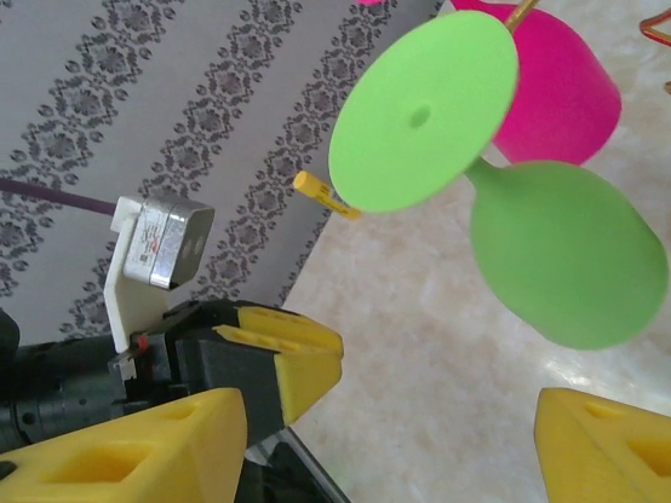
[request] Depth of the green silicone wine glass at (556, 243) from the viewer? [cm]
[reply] 19.6 cm
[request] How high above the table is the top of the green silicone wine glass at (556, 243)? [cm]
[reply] 31.0 cm
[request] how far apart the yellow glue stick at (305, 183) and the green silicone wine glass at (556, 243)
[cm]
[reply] 46.1 cm
